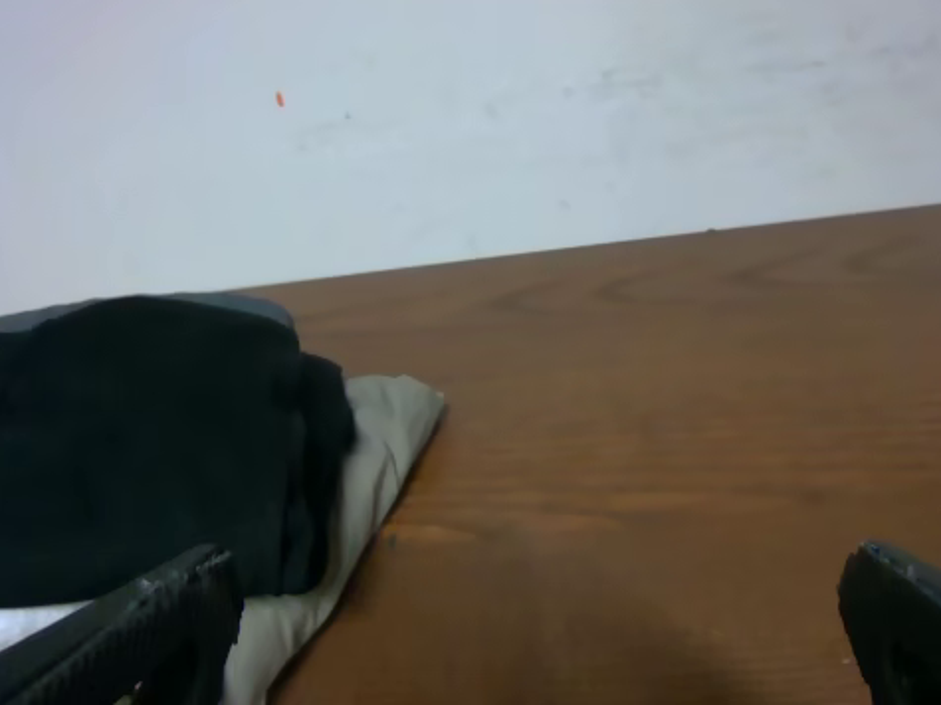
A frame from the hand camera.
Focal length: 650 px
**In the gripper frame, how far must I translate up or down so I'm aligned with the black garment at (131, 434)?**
70 mm down

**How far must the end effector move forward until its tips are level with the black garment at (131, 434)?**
141 mm

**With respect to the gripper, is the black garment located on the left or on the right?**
left

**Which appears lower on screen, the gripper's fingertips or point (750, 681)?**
point (750, 681)

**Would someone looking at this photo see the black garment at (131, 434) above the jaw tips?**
yes

